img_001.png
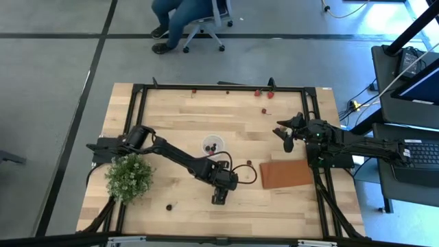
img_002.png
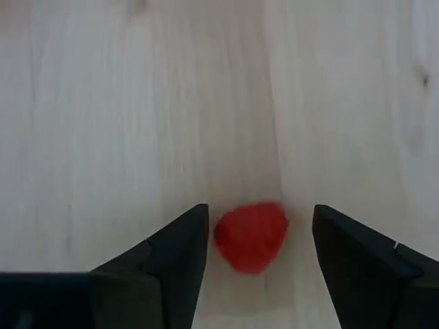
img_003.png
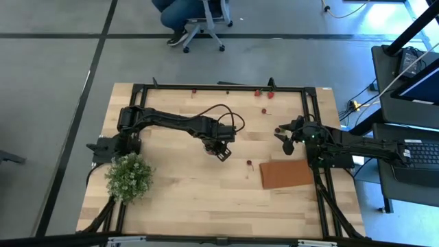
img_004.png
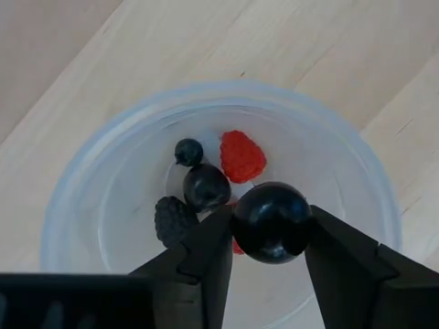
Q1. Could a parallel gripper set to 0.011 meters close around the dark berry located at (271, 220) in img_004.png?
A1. No.

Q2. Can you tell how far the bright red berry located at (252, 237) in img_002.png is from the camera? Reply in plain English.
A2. Looks like 0.110 meters.

